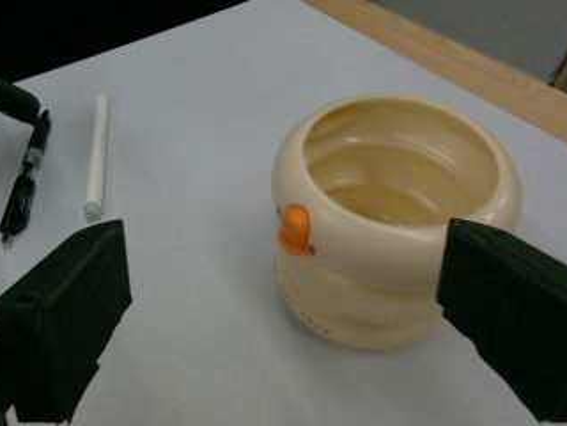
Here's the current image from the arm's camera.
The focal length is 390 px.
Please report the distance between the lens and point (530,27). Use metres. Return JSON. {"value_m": 1.229}
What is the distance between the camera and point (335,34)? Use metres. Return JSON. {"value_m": 0.424}
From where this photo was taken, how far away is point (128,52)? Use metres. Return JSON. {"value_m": 0.413}
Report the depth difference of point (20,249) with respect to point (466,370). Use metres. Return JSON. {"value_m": 0.043}
